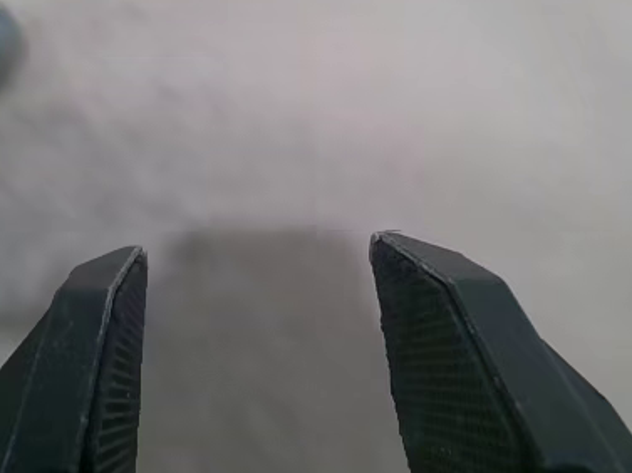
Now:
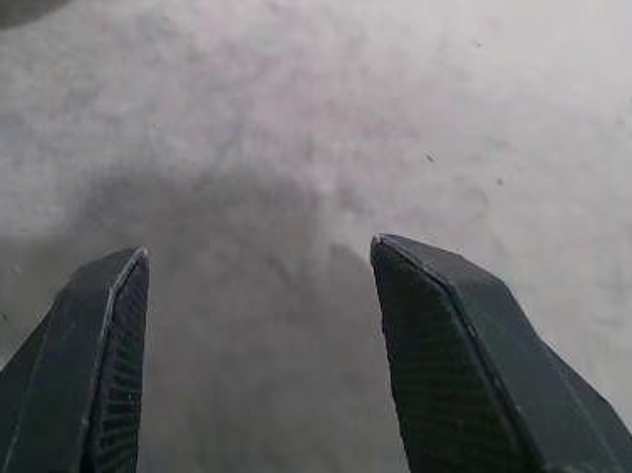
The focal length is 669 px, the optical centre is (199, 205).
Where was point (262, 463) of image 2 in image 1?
hidden
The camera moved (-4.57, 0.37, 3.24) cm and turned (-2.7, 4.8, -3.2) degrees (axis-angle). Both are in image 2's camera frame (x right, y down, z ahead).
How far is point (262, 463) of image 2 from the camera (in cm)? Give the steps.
Match in image 1: hidden, so can't triangulate
Estimated depth ≈ 10.1 cm
